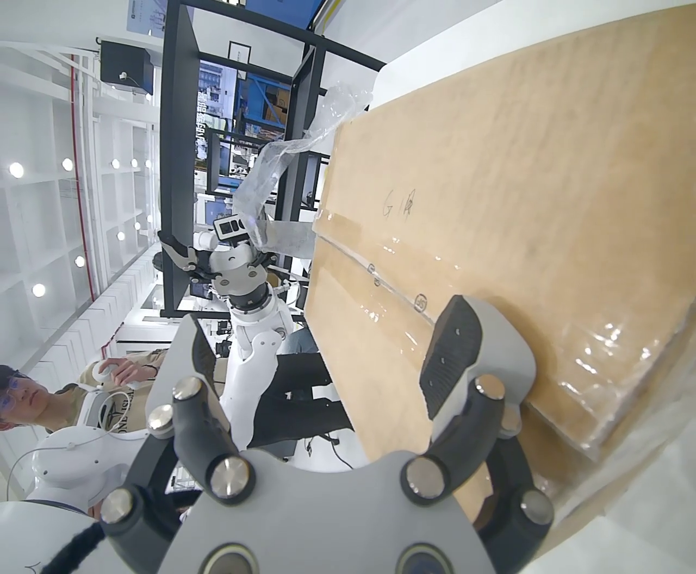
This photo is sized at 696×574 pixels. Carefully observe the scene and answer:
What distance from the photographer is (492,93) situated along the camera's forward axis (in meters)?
0.104

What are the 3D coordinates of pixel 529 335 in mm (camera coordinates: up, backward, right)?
(-17, -85, 63)

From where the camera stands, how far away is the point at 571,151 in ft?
0.249

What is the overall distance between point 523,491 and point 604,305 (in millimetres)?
53

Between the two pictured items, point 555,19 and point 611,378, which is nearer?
point 611,378

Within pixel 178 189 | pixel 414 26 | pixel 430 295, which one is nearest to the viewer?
pixel 430 295

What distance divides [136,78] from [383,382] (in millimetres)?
3915

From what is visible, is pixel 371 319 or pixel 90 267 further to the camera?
pixel 90 267

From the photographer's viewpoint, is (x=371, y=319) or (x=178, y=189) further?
(x=178, y=189)

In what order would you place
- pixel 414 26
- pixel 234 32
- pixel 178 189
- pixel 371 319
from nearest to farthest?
pixel 371 319, pixel 178 189, pixel 414 26, pixel 234 32

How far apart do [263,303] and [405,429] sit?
0.308m

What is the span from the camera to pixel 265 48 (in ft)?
10.271

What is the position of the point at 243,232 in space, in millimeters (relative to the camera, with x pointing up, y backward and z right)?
(82, -412, -155)

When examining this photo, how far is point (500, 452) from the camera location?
7.3 centimetres

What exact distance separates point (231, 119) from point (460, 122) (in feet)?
13.002

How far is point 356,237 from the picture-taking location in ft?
0.714

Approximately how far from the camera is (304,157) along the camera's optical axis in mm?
723

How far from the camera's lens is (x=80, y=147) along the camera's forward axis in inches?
137.05

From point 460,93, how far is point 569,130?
6.2 cm

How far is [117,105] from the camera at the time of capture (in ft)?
11.989

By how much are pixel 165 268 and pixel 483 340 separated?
2.643 feet

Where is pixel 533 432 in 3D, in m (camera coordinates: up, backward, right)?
(-0.049, -0.084, 0.064)

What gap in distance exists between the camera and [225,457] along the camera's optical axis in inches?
2.47
